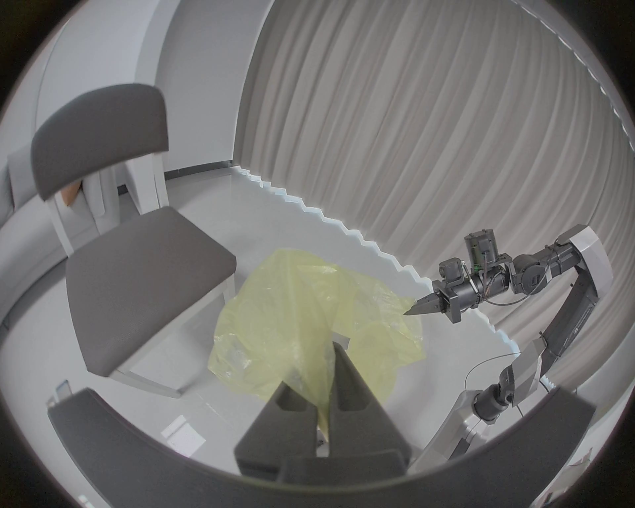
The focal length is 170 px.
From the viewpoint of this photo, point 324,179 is 1.4 meters away.
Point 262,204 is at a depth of 1.4 meters.
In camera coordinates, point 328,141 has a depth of 1.2 meters.
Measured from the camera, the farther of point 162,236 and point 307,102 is point 307,102.
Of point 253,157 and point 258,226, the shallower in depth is point 258,226.
